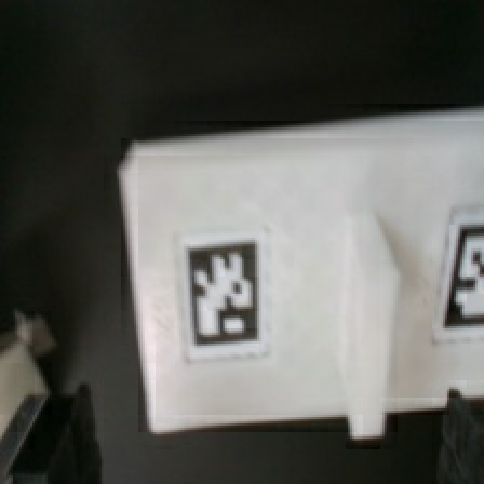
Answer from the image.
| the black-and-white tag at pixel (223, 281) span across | 2.3 cm |
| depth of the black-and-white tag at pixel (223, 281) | 9.7 cm |
